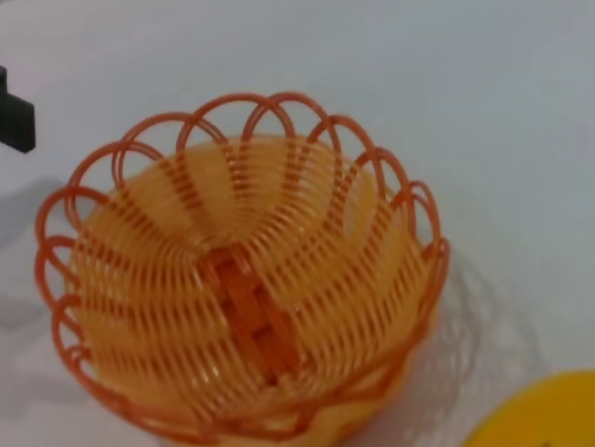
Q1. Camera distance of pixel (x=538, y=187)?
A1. about 12.4 in

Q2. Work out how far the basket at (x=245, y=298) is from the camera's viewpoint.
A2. about 11.4 in

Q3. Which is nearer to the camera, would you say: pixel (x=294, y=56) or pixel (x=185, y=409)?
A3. pixel (x=185, y=409)

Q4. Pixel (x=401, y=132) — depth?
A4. about 14.6 in

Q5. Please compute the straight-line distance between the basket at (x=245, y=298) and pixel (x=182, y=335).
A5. about 1.0 in

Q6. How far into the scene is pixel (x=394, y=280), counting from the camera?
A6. about 10.2 in

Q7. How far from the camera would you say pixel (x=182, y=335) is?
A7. about 11.0 in

